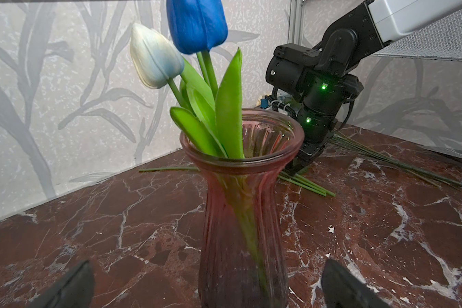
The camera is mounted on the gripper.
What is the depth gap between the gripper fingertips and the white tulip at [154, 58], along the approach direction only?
11 centimeters.
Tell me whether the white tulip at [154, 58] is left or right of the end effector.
Left.
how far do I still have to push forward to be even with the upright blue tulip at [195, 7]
6 centimeters.
